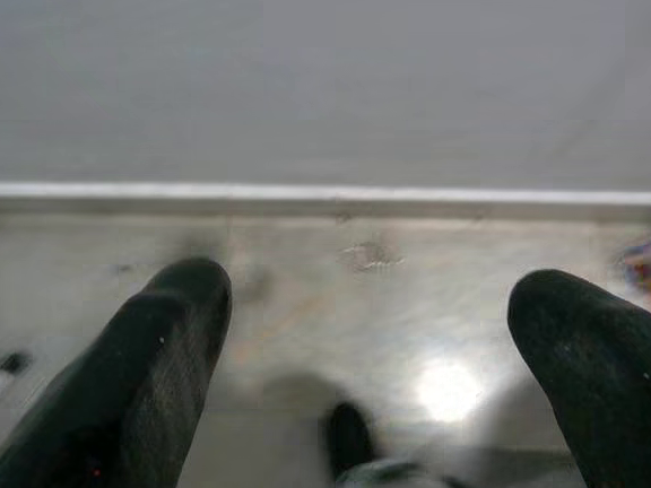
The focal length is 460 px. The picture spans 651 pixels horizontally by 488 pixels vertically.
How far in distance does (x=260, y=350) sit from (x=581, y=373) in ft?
2.02

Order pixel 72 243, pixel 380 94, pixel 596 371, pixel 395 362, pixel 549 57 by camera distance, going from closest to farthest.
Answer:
pixel 596 371 < pixel 549 57 < pixel 380 94 < pixel 395 362 < pixel 72 243

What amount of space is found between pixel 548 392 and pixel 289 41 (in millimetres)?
317

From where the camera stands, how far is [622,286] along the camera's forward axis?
2.146ft

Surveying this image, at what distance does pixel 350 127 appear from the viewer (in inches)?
17.96

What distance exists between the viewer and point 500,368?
0.64m

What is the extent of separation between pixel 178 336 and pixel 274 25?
30.4 centimetres

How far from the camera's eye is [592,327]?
7.3 cm

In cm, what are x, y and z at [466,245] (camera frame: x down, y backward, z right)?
(0.3, -67.9, 21.1)

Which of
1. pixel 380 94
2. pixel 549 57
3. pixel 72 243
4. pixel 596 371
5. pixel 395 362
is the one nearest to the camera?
pixel 596 371

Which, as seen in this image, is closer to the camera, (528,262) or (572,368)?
(572,368)

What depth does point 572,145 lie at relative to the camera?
476 millimetres

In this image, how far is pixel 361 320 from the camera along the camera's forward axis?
0.66m

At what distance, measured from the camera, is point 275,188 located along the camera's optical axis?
24.42 inches

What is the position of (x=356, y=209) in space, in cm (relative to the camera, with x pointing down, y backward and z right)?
(-5.0, -66.5, 4.6)

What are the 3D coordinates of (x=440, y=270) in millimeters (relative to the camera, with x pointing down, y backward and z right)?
(39, -674, 170)

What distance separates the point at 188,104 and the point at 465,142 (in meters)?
0.28

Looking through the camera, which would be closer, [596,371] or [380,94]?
[596,371]

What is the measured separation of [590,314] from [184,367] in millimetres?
68

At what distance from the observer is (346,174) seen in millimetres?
572

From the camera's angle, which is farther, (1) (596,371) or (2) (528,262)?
(2) (528,262)

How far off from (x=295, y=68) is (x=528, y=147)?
27.0 centimetres

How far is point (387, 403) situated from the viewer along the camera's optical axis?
0.64m
